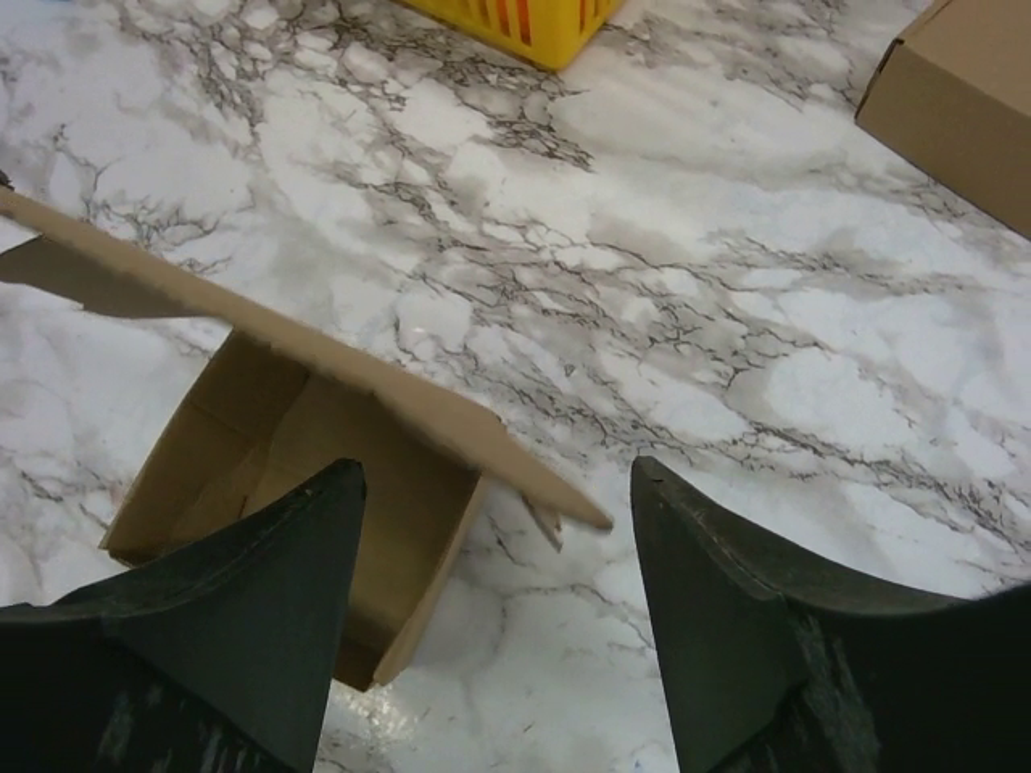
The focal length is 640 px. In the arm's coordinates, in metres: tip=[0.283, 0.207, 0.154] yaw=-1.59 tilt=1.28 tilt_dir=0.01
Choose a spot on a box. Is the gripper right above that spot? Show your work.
Box: pixel (287, 401)
Going straight down, the gripper lands at: (535, 559)
Offset right in the image ≈ -0.114 m
Offset up in the image ≈ 0.073 m
Image right, in the arm's axes = (cos(yaw), sin(yaw)) = (cos(-1.59), sin(-1.59)) = (-0.019, -1.000)
Image up, in the arm's axes = (-sin(yaw), cos(yaw)) = (1.000, -0.019)
Move = offset right × image right + offset up × image up = -0.114 × (-0.019, -1.000) + 0.073 × (1.000, -0.019) = (0.075, 0.113) m
Target = tip + move = (0.283, 0.207) + (0.075, 0.113) = (0.358, 0.320) m
Distance to move = √(0.075² + 0.113²) = 0.136 m
Lined up (within 0.02 m)? 0.136 ≥ 0.02, so no
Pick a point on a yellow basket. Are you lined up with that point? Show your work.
Yellow basket: pixel (542, 31)
Going straight down, the gripper lands at: (535, 559)
Offset right in the image ≈ 0.012 m
Offset up in the image ≈ 0.269 m
Image right, in the arm's axes = (cos(yaw), sin(yaw)) = (cos(-1.59), sin(-1.59)) = (-0.019, -1.000)
Image up, in the arm's axes = (-sin(yaw), cos(yaw)) = (1.000, -0.019)
Move = offset right × image right + offset up × image up = 0.012 × (-0.019, -1.000) + 0.269 × (1.000, -0.019) = (0.269, -0.017) m
Target = tip + move = (0.283, 0.207) + (0.269, -0.017) = (0.552, 0.190) m
Distance to move = √(0.269² + (-0.017)²) = 0.270 m
Lined up (within 0.02 m)? 0.270 ≥ 0.02, so no
